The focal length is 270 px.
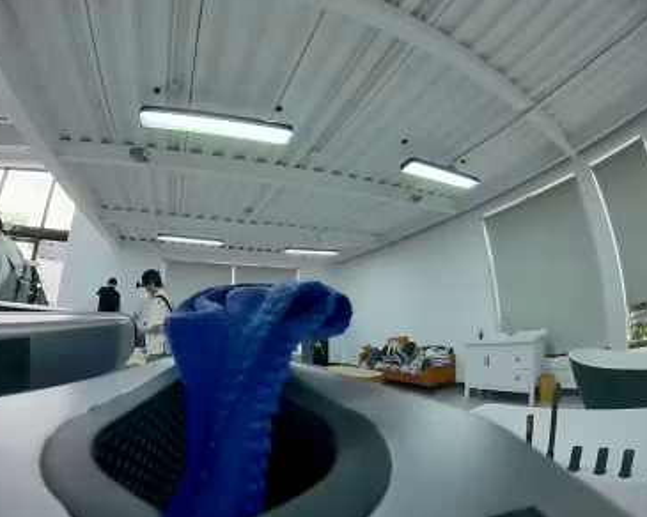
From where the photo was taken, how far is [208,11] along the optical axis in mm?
1161

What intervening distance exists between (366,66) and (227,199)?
8.614 feet

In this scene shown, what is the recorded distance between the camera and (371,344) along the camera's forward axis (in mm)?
5851

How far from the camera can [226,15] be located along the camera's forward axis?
122.3 cm

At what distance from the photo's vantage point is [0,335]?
4.7 centimetres

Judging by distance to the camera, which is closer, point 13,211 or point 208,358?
point 208,358

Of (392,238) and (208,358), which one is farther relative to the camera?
(392,238)

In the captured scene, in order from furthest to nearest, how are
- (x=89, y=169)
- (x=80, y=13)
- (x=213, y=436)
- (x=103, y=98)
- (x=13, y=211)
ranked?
(x=13, y=211) > (x=89, y=169) > (x=103, y=98) > (x=80, y=13) > (x=213, y=436)

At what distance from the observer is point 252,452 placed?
73 millimetres

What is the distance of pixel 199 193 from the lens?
341.9cm

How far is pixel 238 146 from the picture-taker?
2534 mm

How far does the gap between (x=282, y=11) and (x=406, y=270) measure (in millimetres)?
4787

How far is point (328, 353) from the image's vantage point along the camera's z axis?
6631 mm

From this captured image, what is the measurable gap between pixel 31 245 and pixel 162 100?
527.2 cm

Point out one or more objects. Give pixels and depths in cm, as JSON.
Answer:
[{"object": "blue cloth", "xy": [241, 370], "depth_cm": 7.5}]

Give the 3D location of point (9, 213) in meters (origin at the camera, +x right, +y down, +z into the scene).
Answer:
(-6.583, -0.826, 3.133)

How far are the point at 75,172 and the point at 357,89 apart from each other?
3295 mm

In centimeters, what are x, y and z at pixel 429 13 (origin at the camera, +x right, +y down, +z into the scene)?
(85.8, -156.3, 147.1)
